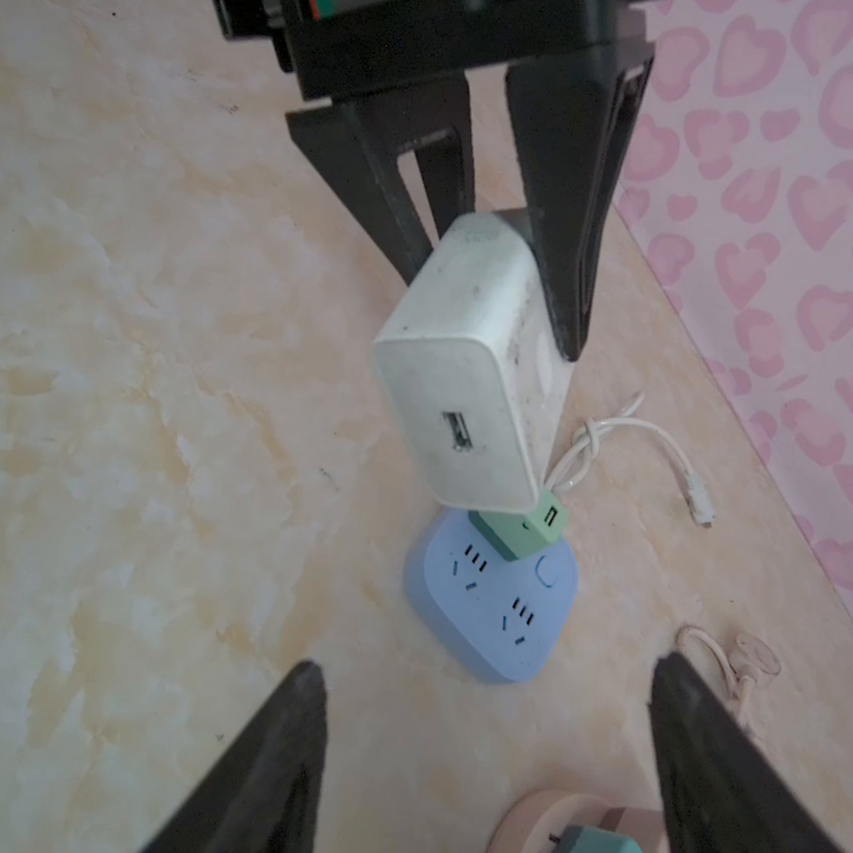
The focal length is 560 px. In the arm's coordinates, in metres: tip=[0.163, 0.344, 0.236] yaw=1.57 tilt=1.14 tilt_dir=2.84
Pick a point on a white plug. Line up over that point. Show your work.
White plug: pixel (471, 390)
Where the gripper would land: (213, 743)
Error right in the image ≈ -0.003 m
Error up in the image ≈ 0.054 m
Image right, in the arm's axes = (cos(yaw), sin(yaw)) = (cos(1.57), sin(1.57)) = (0.001, 1.000)
Image up, in the arm's axes = (-sin(yaw), cos(yaw)) = (-1.000, 0.001)
Move = error right × image right + error up × image up = -0.003 × (0.001, 1.000) + 0.054 × (-1.000, 0.001) = (-0.054, -0.003) m
Goal = tip + move = (0.163, 0.344) + (-0.054, -0.003) = (0.109, 0.341) m
Distance to move = √((-0.054)² + (-0.003)²) = 0.054 m
Lined up before the move (within 0.02 m)? 0.054 ≥ 0.02, so no
